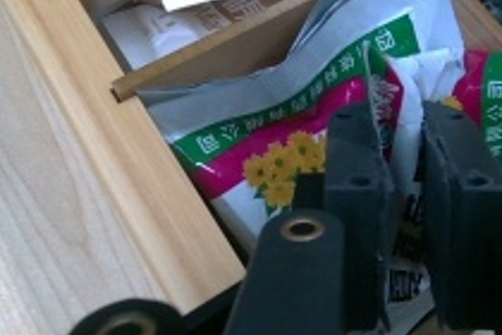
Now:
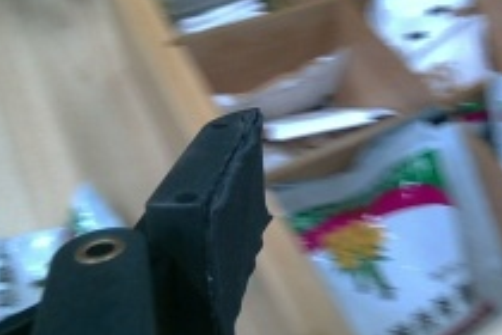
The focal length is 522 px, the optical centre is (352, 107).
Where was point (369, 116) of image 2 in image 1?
out of view
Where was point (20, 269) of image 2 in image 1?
out of view
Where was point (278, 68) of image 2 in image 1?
out of view
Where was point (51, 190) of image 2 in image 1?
out of view
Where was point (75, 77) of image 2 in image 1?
out of view
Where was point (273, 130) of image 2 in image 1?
out of view
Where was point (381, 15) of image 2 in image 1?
out of view
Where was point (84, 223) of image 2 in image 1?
out of view
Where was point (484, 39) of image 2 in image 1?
out of view
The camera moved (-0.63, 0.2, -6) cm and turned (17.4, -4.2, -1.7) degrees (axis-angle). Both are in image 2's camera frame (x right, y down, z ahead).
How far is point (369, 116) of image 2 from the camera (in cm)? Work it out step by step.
In image 1: out of view, so can't triangulate
Depth ≈ 20.2 cm
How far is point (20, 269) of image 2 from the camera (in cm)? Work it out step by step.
In image 1: out of view, so can't triangulate
Depth ≈ 18.9 cm
